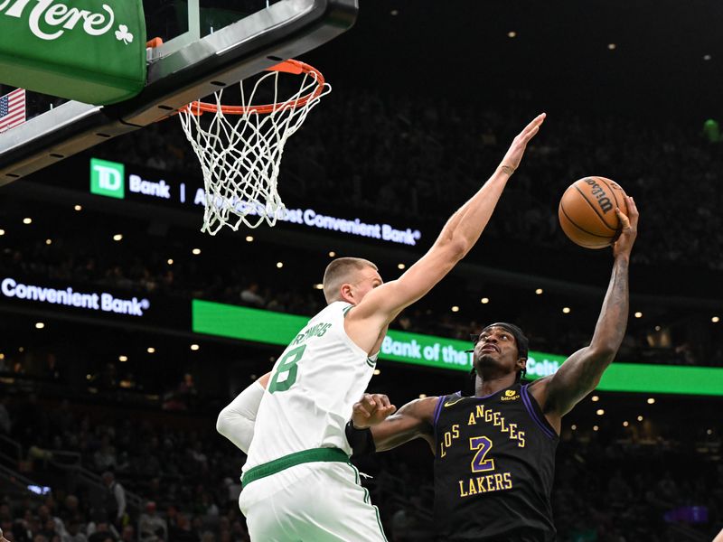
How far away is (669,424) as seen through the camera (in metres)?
30.4

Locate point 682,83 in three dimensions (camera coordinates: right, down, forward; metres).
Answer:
(8.05, -4.70, 29.61)

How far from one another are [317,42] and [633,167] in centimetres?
2526

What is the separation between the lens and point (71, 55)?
4.86m

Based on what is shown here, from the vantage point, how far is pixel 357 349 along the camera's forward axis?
4.58 metres

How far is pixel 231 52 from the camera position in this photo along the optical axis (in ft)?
15.6

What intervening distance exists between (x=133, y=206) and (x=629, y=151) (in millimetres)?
13641

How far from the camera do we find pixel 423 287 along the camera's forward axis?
4.57 metres

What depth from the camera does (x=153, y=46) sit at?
16.7 feet

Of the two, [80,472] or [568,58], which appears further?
[568,58]

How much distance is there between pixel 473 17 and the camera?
26281 mm

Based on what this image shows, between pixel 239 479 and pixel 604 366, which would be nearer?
pixel 604 366

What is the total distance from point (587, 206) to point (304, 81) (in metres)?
2.52

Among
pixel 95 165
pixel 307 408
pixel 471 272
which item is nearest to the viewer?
pixel 307 408

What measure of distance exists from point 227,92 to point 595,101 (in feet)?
41.4

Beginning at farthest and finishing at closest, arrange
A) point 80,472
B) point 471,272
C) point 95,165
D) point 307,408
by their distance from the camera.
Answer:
1. point 471,272
2. point 95,165
3. point 80,472
4. point 307,408

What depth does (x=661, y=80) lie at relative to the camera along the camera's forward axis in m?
29.5

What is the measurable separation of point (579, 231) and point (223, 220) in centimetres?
203

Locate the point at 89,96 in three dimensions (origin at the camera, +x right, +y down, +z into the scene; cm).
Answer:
(-116, -74, 503)

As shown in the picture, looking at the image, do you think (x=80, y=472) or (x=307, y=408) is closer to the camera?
(x=307, y=408)

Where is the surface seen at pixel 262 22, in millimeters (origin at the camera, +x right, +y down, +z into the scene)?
(-392, -986, 4680)

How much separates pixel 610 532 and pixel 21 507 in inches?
457

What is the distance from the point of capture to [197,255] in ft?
79.5
